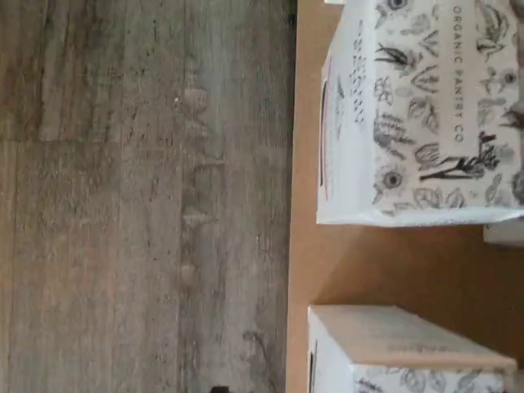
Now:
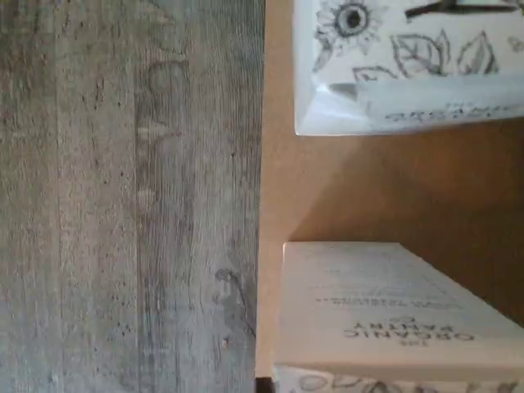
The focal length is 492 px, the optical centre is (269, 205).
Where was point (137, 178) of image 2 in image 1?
[181, 256]
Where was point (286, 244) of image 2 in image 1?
[310, 306]
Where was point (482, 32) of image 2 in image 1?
[457, 188]
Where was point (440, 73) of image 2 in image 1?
[437, 207]
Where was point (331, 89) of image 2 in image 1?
[381, 213]
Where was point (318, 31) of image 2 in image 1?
[375, 184]
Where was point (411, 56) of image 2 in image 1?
[423, 198]
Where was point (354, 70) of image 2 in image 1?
[394, 204]
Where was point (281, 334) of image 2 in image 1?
[351, 350]
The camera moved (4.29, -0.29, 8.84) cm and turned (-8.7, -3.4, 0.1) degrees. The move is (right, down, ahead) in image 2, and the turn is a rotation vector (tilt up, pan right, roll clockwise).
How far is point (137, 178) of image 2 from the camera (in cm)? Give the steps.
Same point in image 1: (181, 256)
Lens distortion: small
With the camera's turn undone = (181, 256) rotated by (8.7, 3.4, -0.1) degrees = (211, 181)
Shift in x = 211 - 137 = 74 px
Pixels from centre = 211 - 269 = -58 px
Depth = (focal length * move right - pixels from centre * move ahead) / shift = (492 * 4.29 - (-58) * 8.84) / 74 = (2110.68 - (-512.72)) / 74 = 2623.4 / 74 = 35.5 cm
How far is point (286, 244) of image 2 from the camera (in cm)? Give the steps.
Same point in image 1: (310, 306)
Lens distortion: small
With the camera's turn undone = (310, 306) rotated by (8.7, 3.4, -0.1) degrees = (339, 230)
Shift in x = 339 - 286 = 53 px
Pixels from centre = 339 - 269 = 70 px
Depth = (focal length * move right - pixels from centre * move ahead) / shift = (492 * 4.29 - 70 * 8.84) / 53 = (2110.68 - 618.8) / 53 = 1491.88 / 53 = 28.1 cm
